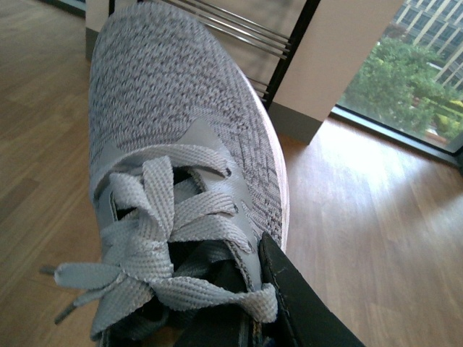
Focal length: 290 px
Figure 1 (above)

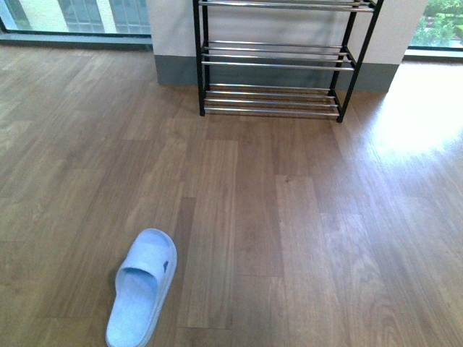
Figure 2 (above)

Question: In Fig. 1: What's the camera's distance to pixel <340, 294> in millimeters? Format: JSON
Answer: {"value_mm": 734}

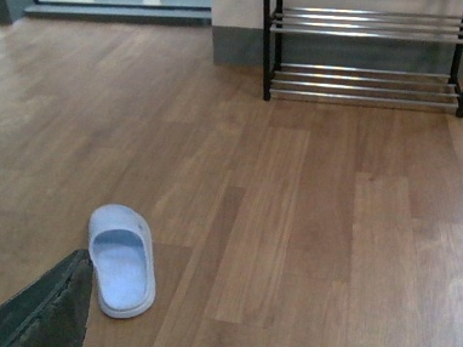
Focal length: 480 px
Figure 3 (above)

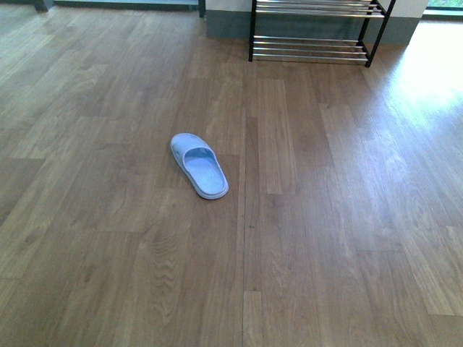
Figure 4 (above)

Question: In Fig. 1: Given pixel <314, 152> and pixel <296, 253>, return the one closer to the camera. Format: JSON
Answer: {"value": "pixel <296, 253>"}

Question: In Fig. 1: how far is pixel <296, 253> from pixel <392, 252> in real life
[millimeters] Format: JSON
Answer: {"value_mm": 375}

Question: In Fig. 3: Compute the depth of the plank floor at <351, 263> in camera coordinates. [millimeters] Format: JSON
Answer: {"value_mm": 775}

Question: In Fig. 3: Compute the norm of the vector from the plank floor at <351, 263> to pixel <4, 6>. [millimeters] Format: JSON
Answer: {"value_mm": 1660}

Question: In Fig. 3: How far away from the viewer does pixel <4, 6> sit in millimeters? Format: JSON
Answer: {"value_mm": 1814}

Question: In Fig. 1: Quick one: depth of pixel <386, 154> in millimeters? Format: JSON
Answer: {"value_mm": 1491}

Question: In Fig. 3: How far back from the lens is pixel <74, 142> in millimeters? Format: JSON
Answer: {"value_mm": 1127}

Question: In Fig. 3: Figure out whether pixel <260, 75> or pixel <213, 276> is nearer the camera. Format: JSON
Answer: {"value": "pixel <213, 276>"}

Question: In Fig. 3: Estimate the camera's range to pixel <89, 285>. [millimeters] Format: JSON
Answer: {"value_mm": 100}

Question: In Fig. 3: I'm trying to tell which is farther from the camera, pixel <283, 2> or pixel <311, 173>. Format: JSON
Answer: {"value": "pixel <283, 2>"}

